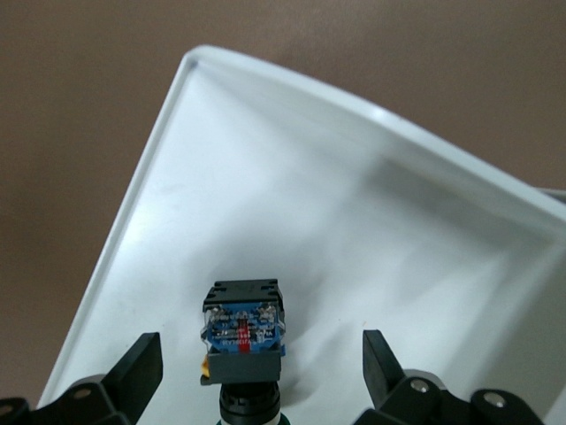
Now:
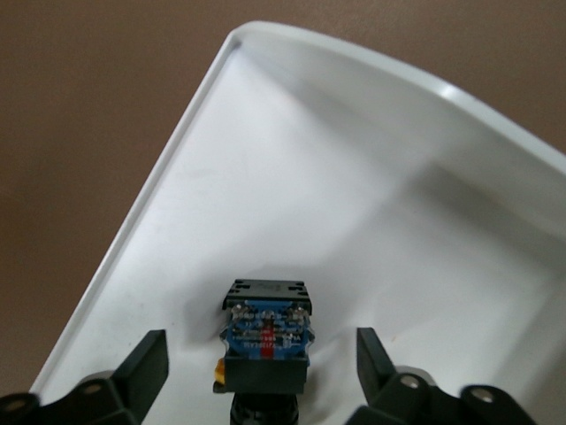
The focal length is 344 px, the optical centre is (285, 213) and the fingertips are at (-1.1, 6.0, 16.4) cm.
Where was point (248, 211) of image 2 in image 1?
[220, 217]
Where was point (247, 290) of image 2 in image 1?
[223, 294]
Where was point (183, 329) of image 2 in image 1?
[173, 329]
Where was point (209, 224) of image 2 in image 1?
[186, 232]
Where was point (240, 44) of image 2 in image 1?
[196, 64]
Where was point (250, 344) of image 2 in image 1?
[228, 342]
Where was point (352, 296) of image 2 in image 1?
[322, 287]
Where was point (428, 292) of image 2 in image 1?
[395, 278]
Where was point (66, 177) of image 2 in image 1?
[56, 191]
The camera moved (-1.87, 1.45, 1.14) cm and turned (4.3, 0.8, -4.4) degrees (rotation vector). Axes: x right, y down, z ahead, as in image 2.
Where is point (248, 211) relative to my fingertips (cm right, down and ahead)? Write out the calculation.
Same point in image 1: (220, 217)
Lens distortion: small
With the camera's turn undone = (220, 217) rotated by (-4.3, -0.8, 4.4) degrees = (214, 238)
Parallax in x = 214 − 248 = -34 px
Pixels from centre = 214 − 285 = -71 px
Depth = (focal length × move right − pixels from centre × move ahead) ÷ parallax = (344 × (-1.87) − (-71) × 1.14) ÷ (-34) = (-643.28 − (-80.94)) ÷ (-34) = -562.34 ÷ (-34) = 16.5 cm
Right of the camera = (x − centre x) × depth ÷ focal length = (248 − 285) × 16.5 ÷ 344 = -1.8 cm
Down from the camera = (y − centre y) × depth ÷ focal length = (211 − 213) × 16.5 ÷ 344 = -0.1 cm
Offset = (right, down, depth) − fingertips = (-1.8, -0.1, 16.5) − (-1.1, 6.0, 16.4) = (-0.7, -6.1, 0.1) cm
Between the fingers? no
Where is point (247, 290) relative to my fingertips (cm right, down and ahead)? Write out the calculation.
Same point in image 1: (223, 294)
Lens distortion: small
With the camera's turn undone = (223, 294) rotated by (-4.3, -0.8, 4.4) degrees = (210, 317)
Parallax in x = 210 − 247 = -37 px
Pixels from centre = 210 − 285 = -75 px
Depth = (focal length × move right − pixels from centre × move ahead) ÷ parallax = (344 × (-1.87) − (-75) × 1.14) ÷ (-37) = (-643.28 − (-85.5)) ÷ (-37) = -557.78 ÷ (-37) = 15.1 cm
Right of the camera = (x − centre x) × depth ÷ focal length = (247 − 285) × 15.1 ÷ 344 = -1.7 cm
Down from the camera = (y − centre y) × depth ÷ focal length = (290 − 213) × 15.1 ÷ 344 = 3.4 cm
Offset = (right, down, depth) − fingertips = (-1.7, 3.4, 15.1) − (-1.1, 6.0, 16.4) = (-0.6, -2.6, -1.3) cm
Between the fingers? no
